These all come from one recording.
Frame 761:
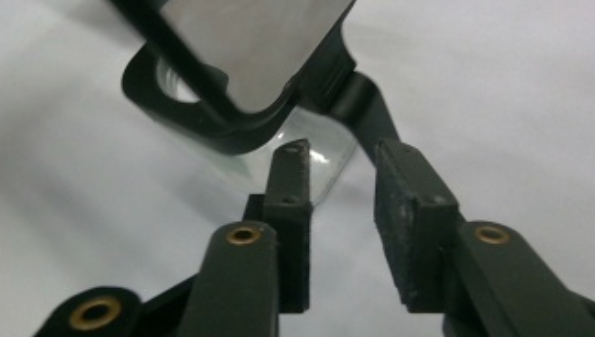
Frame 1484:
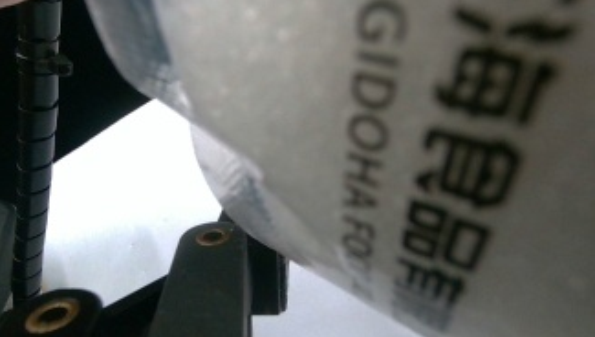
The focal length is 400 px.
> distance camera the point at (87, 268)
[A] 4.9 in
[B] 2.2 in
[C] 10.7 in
[C] 10.7 in
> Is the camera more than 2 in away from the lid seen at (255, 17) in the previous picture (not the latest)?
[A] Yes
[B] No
[A] Yes
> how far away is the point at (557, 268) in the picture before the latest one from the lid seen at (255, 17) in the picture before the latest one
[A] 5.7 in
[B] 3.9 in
[A] 5.7 in
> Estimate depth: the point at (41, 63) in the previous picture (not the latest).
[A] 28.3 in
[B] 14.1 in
[B] 14.1 in
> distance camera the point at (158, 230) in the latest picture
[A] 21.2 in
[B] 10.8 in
[B] 10.8 in
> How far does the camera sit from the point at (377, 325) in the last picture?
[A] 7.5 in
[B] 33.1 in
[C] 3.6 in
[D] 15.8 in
[A] 7.5 in
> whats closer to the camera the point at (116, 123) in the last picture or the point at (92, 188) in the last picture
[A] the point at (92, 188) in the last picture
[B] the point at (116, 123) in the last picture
[A] the point at (92, 188) in the last picture
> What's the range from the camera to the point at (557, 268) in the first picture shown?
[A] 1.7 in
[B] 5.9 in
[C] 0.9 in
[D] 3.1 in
[B] 5.9 in
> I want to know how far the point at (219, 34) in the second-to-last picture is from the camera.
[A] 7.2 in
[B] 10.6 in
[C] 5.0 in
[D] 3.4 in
[D] 3.4 in
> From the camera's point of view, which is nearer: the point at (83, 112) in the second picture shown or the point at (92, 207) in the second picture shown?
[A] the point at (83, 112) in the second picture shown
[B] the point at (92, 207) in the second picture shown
[B] the point at (92, 207) in the second picture shown
